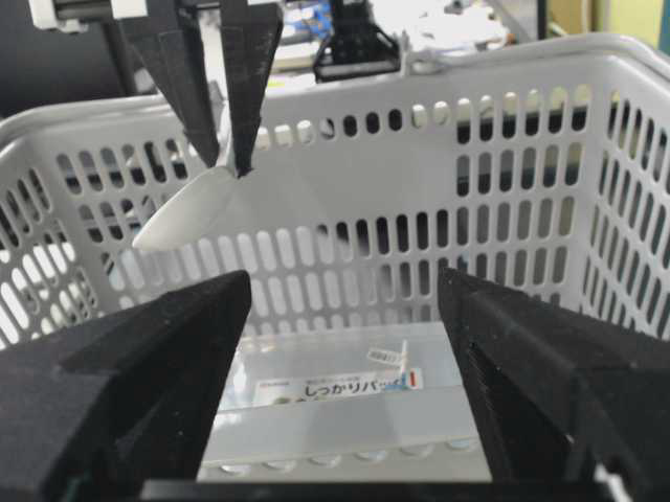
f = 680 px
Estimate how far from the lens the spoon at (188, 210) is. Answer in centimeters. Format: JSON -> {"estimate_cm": 25.4}
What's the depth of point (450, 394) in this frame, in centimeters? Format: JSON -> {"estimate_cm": 23.6}
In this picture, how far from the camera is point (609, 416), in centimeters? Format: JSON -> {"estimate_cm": 7.8}
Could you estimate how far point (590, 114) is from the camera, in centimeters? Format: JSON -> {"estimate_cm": 34.3}
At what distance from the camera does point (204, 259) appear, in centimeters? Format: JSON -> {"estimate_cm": 40.3}
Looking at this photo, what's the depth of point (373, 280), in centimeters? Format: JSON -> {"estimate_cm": 40.6}
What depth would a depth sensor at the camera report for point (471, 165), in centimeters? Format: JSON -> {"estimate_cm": 35.4}
